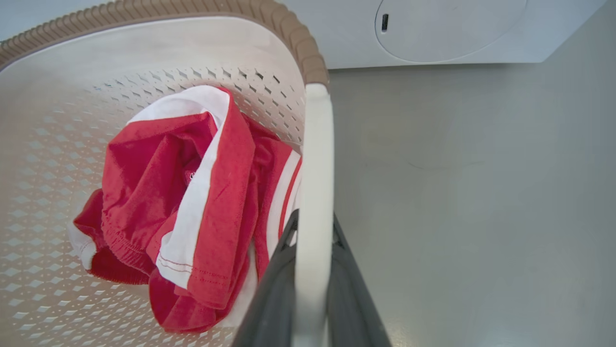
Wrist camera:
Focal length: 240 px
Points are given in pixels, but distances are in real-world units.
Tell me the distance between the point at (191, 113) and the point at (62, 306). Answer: about 19.9 centimetres
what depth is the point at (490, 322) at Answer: about 19.1 centimetres
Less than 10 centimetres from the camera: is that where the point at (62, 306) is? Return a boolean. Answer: false
